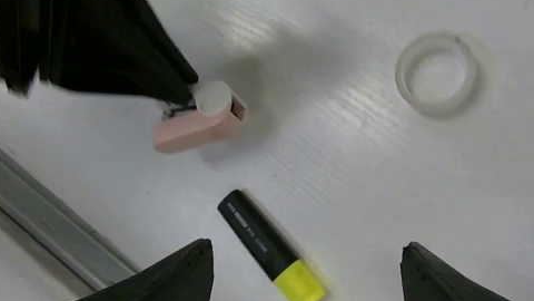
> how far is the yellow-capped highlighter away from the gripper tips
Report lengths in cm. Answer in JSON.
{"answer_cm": 18}
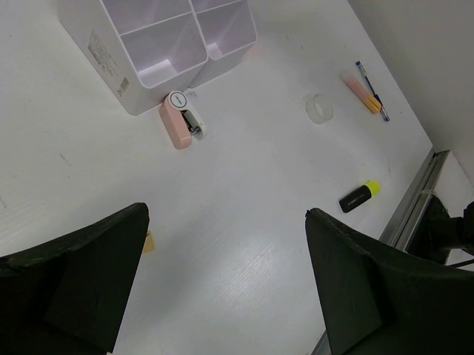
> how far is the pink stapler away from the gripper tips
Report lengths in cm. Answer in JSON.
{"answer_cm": 23}
